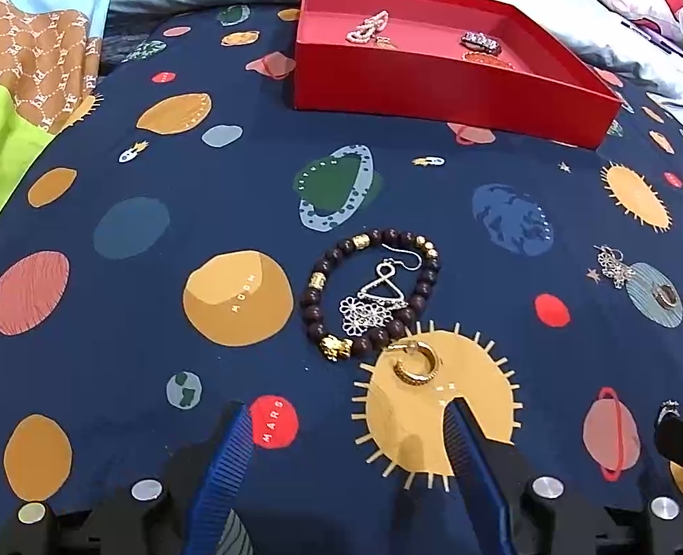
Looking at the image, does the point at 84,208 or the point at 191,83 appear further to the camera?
the point at 191,83

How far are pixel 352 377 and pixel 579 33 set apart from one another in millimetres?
580

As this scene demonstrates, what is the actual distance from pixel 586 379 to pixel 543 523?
125 mm

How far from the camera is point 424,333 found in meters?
0.171

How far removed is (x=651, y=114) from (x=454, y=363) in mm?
475

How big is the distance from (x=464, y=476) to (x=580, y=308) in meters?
0.135

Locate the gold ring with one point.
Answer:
(415,368)

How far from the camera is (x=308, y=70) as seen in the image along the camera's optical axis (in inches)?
9.31

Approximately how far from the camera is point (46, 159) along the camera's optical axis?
0.723ft

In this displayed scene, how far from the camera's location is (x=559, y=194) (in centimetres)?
24.1

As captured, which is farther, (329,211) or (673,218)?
(673,218)

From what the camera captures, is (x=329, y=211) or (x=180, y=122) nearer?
(x=329, y=211)

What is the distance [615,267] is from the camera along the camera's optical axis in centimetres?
20.9

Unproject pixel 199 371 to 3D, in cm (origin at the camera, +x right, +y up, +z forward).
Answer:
(-5.4, -3.5, 15.0)

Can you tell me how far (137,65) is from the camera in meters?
0.307

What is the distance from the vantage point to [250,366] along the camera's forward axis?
0.154 m

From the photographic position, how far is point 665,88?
47.0 centimetres

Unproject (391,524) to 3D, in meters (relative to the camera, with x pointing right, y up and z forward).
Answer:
(0.017, -0.083, 0.123)
